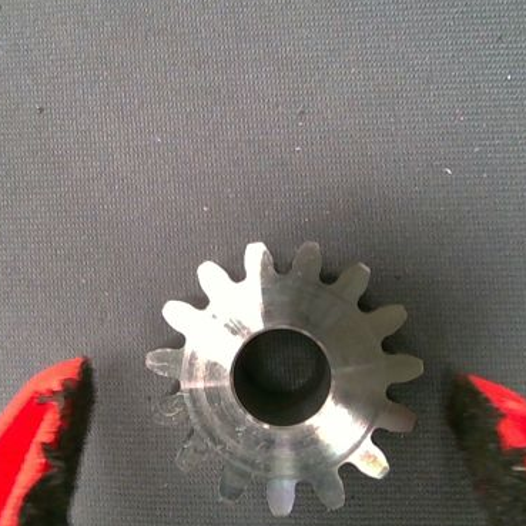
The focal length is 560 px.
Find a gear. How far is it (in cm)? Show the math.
Location: (284, 446)
Edge pixels: (245, 256), (329, 508)
Size in the image = √((329 - 245)² + (508 - 256)²) = 266 px
Actual size ≈ 4.2 cm
Distance from the camera = focal length · actual size / size in the image = 560 · 4.2 / 266 = 8.8 cm
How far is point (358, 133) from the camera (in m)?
0.108
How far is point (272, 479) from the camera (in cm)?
8.6
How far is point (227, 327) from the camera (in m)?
0.095
